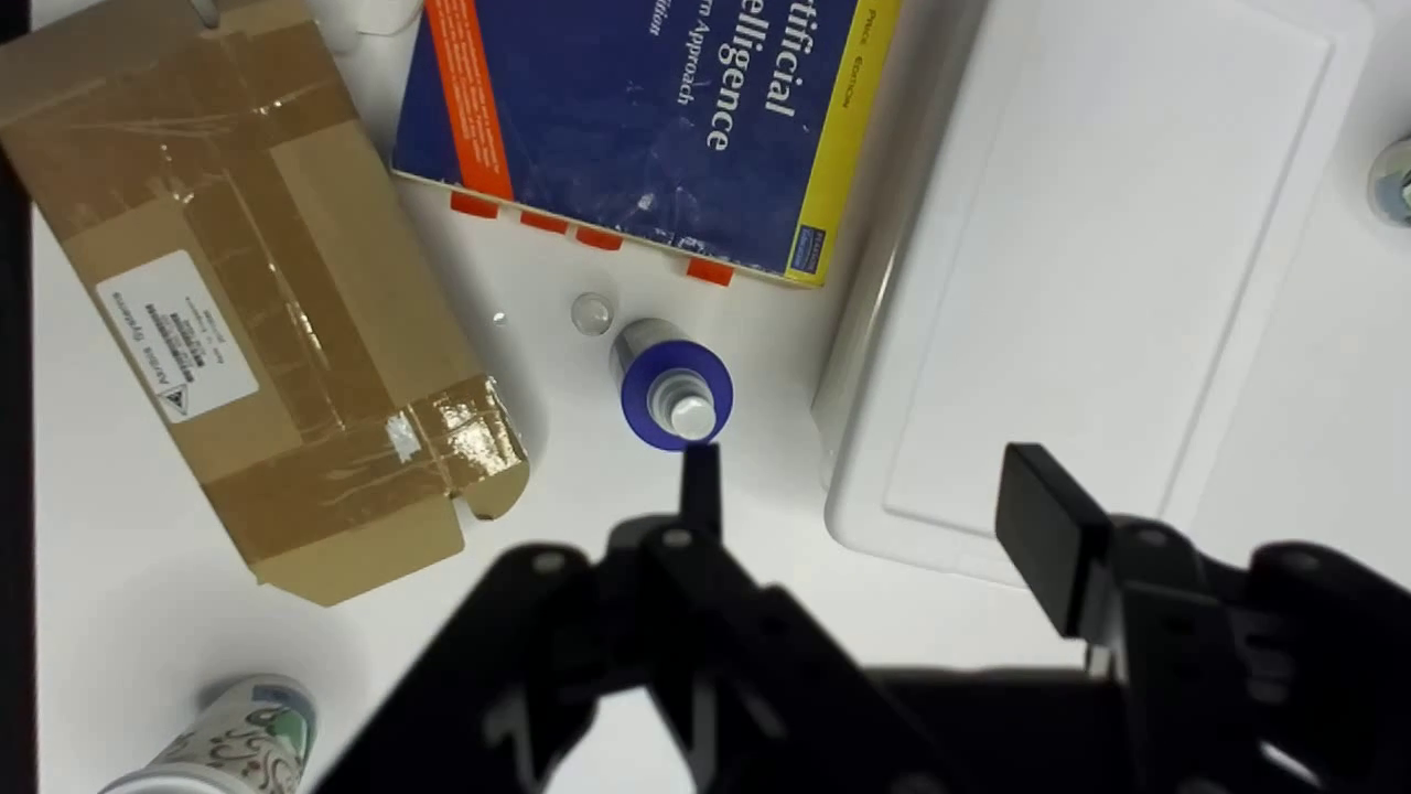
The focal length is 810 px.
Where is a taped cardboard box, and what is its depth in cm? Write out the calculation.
Location: (254, 308)
Opposite edges: (122, 353), (404, 212)
Size in pixels = √((404 - 122)² + (353 - 212)²) = 315 px
Real size ≈ 15.4 cm
Depth = focal length × real size / size in pixels = 810 × 15.4 / 315 = 39.6 cm
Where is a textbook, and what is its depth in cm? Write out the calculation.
Location: (648, 100)
Opposite edges: (402, 108), (861, 143)
Size in pixels = √((861 - 402)² + (143 - 108)²) = 460 px
Real size ≈ 23.9 cm
Depth = focal length × real size / size in pixels = 810 × 23.9 / 460 = 42.1 cm
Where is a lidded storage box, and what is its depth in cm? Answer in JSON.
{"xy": [1112, 254], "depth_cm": 41.2}
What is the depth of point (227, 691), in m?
0.474
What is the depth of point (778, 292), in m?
0.500
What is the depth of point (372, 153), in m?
0.390
